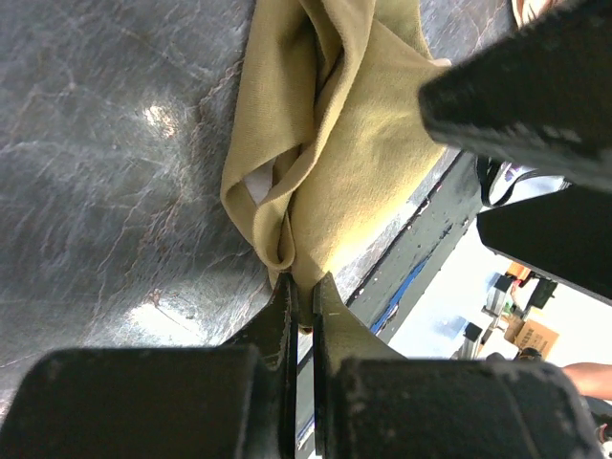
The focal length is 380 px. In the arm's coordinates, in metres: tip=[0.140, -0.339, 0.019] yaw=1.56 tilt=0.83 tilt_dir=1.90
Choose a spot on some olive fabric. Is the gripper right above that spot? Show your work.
Olive fabric: at (335, 69)
Spot straight below the gripper: (283, 262)
Gap right in the picture: about 0.009 m
Gap up in the picture: about 0.077 m
Picture right, in the arm's axes = (cos(yaw), sin(yaw)) = (cos(1.56), sin(1.56)) = (0.011, 1.000)
Picture up, in the arm's axes = (-sin(yaw), cos(yaw)) = (-1.000, 0.011)
Move = gap right * picture right + gap up * picture up = 0.009 * (0.011, 1.000) + 0.077 * (-1.000, 0.011) = (-0.077, 0.010) m
New position = tip + move = (0.140, -0.339) + (-0.077, 0.010) = (0.063, -0.329) m
Distance to move = sqrt((-0.077)^2 + 0.010^2) = 0.078 m
Lined up (within 0.02 m)? 0.078 >= 0.02, so no
